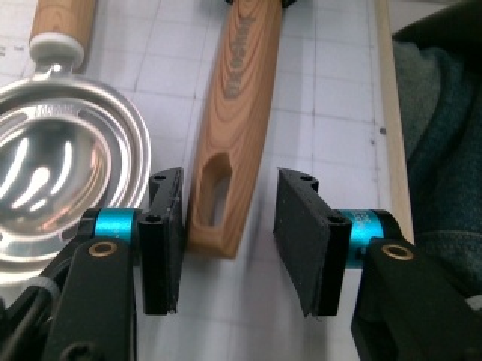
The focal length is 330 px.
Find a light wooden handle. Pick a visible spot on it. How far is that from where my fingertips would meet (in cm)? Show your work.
Where the fingertips would meet: at (226, 201), depth ≈ 11.4 cm
Light wooden handle: at (62, 26), depth ≈ 11.9 cm
Forward = object depth - fingertip depth = 11.9 - 11.4 = 0.5 cm
Right of the fingertips ≈ -5.9 cm
Down from the fingertips ≈ -6.4 cm
Distance = √(forward² + right² + down²) = √(0.5² + (-5.9)² + (-6.4)²) = 8.7 cm
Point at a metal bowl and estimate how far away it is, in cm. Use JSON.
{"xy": [39, 157], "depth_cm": 10.9}
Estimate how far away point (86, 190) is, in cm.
10.4
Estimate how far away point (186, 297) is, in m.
0.102
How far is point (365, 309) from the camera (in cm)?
7.0
